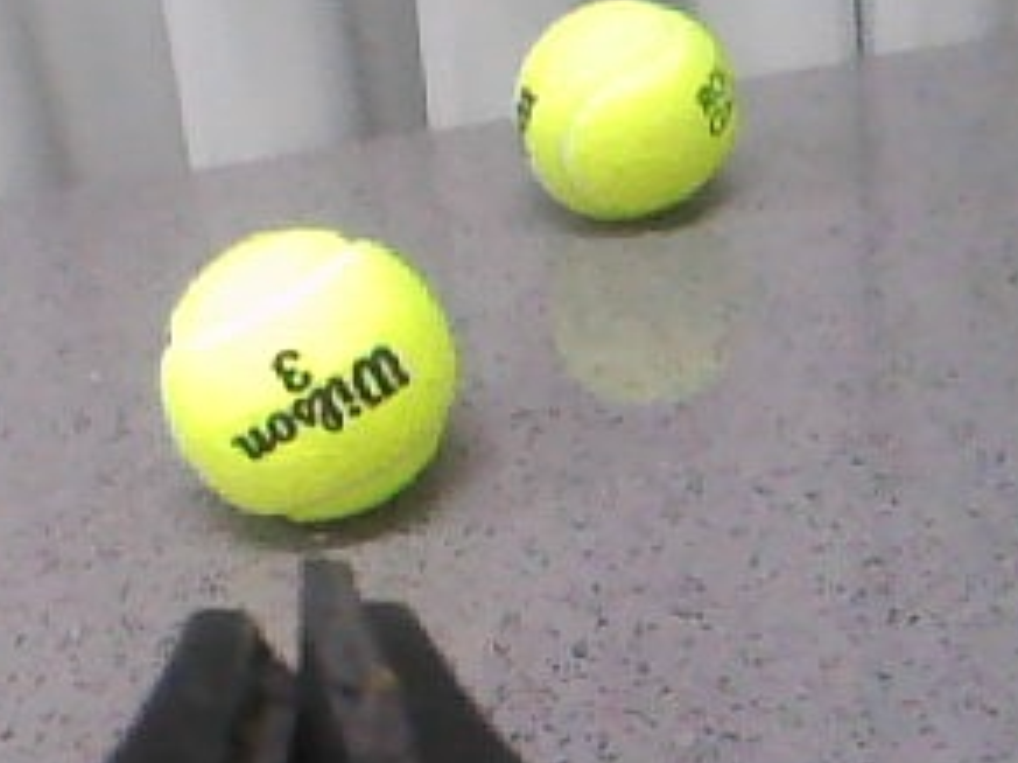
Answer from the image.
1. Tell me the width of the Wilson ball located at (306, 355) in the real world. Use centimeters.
6.4 centimeters.
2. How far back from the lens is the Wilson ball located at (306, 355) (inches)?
14.5 inches.
